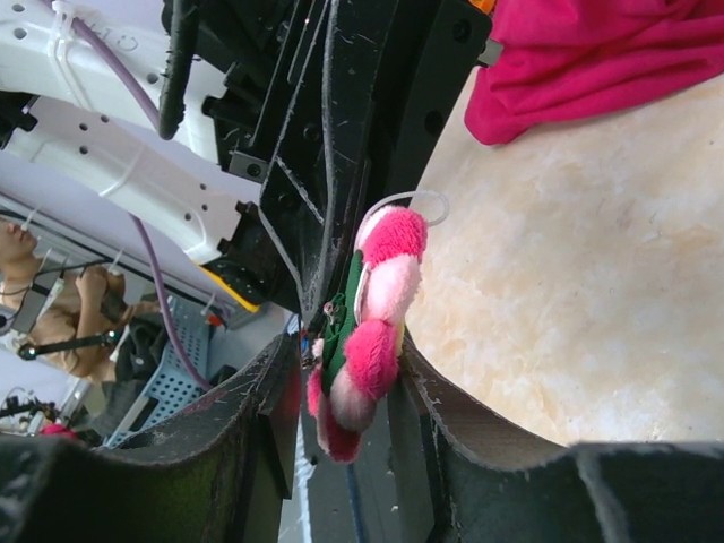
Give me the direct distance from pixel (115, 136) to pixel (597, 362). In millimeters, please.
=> About 407 mm.
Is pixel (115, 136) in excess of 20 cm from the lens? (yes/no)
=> Yes.
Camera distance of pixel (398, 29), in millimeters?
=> Somewhere near 170 mm.
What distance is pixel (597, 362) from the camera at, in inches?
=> Around 10.3 in.
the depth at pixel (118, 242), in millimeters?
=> Roughly 813 mm.
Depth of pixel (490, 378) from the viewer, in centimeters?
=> Its depth is about 32.1 cm.
